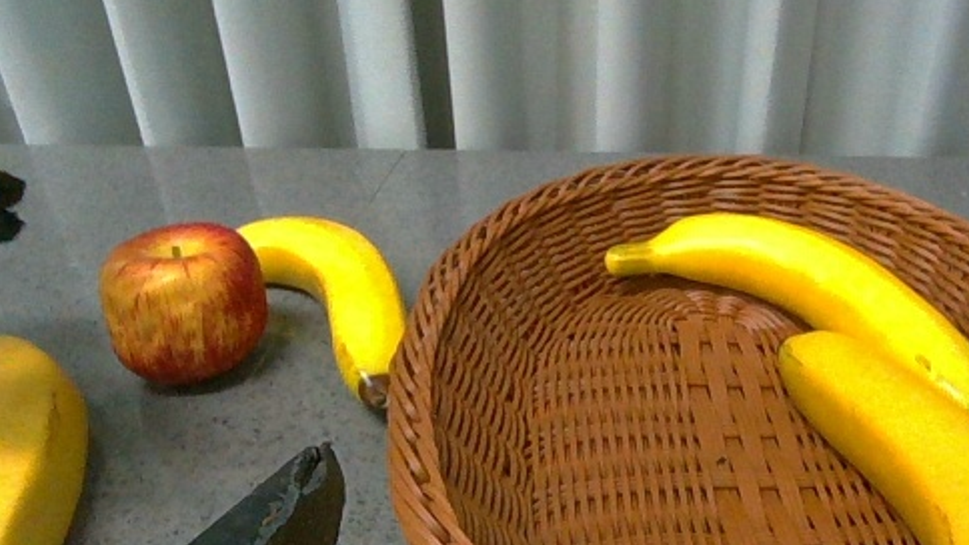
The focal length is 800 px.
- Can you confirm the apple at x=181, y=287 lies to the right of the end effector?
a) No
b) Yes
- a
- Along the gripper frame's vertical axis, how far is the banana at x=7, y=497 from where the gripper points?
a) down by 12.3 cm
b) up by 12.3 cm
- a
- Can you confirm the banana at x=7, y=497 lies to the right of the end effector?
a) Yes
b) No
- b
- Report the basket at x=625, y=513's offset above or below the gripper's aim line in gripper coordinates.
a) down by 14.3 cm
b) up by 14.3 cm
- a
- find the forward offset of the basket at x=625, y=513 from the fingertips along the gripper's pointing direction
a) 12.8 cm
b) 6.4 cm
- a
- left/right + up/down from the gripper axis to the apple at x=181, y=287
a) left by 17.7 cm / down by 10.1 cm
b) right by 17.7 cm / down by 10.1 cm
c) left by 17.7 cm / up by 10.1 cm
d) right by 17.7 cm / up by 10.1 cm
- a
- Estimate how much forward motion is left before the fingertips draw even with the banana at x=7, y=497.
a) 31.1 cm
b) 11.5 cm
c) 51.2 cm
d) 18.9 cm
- b
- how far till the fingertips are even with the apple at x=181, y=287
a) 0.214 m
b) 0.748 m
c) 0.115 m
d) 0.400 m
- a
